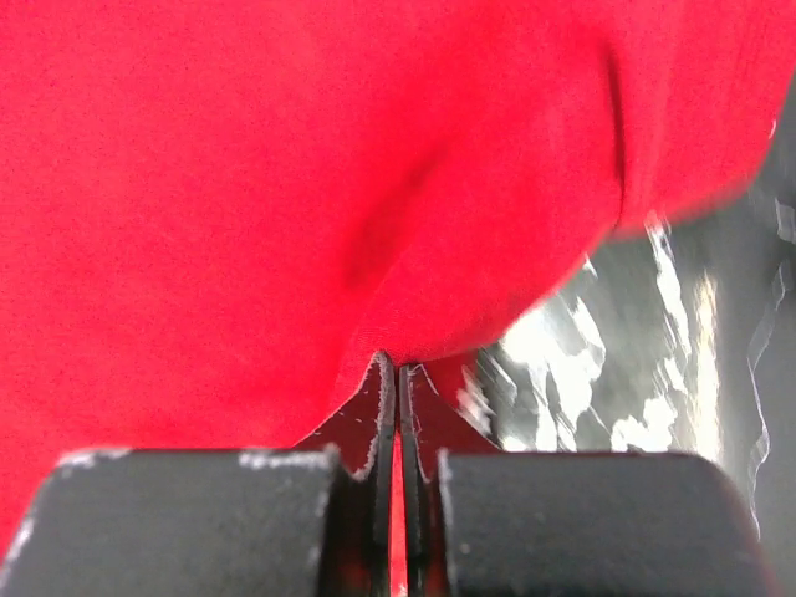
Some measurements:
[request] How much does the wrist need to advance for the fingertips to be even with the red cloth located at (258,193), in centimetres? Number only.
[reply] 11.4
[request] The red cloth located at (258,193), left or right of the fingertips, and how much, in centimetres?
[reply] left by 6.9
